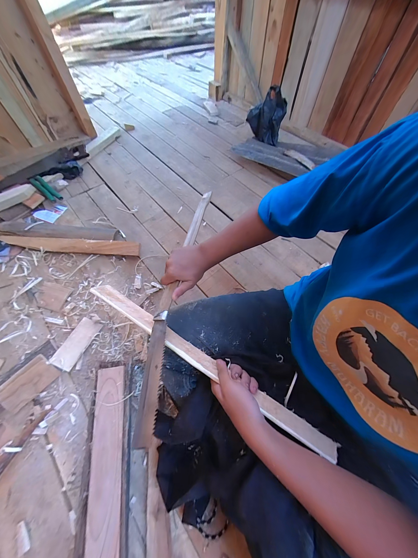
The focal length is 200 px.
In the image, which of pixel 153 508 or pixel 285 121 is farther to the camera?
pixel 285 121

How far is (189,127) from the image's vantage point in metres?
1.243

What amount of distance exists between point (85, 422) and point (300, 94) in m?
1.596

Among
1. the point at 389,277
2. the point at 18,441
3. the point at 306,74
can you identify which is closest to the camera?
the point at 389,277

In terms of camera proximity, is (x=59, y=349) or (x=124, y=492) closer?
(x=124, y=492)

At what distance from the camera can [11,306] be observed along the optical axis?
0.647 meters

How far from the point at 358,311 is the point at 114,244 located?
0.714 meters

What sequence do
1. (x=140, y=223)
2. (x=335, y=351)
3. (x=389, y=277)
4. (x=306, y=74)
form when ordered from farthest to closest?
(x=306, y=74) → (x=140, y=223) → (x=335, y=351) → (x=389, y=277)

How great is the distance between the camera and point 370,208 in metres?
0.230

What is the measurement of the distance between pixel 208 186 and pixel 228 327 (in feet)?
2.396

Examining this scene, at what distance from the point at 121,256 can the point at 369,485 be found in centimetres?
78.6

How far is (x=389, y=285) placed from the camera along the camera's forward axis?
211 millimetres

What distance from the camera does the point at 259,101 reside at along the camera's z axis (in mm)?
1222

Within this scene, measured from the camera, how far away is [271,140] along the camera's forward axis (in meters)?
1.052

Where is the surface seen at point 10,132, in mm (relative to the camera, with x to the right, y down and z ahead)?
(-956, -701, 974)

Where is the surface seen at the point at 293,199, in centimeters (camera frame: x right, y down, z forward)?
(13.6, -12.9, 32.7)

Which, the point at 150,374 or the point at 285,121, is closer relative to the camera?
the point at 150,374

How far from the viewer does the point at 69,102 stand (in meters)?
1.034

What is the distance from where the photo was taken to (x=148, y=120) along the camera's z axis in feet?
4.188

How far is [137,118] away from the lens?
1.296 m

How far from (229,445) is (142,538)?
295 millimetres

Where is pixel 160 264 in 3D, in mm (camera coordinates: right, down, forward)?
(-171, -51, 721)

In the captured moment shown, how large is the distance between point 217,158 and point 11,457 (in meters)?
1.272
